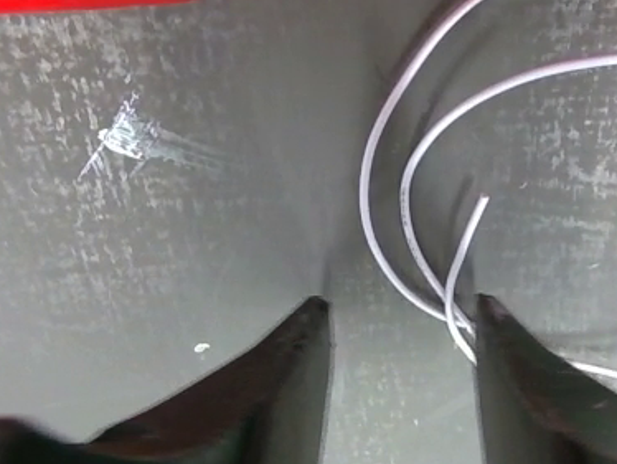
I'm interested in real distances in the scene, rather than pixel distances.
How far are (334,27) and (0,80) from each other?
6.7 cm

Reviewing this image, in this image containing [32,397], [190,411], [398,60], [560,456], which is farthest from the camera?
[32,397]

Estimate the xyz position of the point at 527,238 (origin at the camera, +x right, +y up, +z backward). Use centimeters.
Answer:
(5.0, -0.2, -14.4)

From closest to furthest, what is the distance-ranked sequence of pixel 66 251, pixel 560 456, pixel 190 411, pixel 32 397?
1. pixel 560 456
2. pixel 190 411
3. pixel 66 251
4. pixel 32 397

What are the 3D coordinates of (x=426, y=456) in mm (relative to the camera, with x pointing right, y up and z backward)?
(33, -63, -179)

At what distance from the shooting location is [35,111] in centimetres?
13.8

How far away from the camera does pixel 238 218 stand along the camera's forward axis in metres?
0.15

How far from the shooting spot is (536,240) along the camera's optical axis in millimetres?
144

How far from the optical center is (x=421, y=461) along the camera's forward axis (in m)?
0.18

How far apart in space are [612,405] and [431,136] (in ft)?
0.23

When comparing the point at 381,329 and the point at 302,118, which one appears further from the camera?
the point at 381,329

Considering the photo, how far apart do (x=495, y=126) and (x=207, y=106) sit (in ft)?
0.20

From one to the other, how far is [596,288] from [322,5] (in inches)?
3.60

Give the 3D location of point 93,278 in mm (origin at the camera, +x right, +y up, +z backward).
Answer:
(-49, -11, -157)

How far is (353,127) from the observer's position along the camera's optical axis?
134mm

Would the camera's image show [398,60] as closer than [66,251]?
Yes

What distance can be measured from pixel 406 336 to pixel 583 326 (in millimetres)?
45

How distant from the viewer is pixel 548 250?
0.14m

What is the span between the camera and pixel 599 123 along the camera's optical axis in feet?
0.42

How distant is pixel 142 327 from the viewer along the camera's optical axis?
0.16 m

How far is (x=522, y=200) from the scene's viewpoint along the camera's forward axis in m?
0.14

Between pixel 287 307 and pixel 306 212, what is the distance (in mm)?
26

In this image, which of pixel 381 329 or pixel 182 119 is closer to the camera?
pixel 182 119
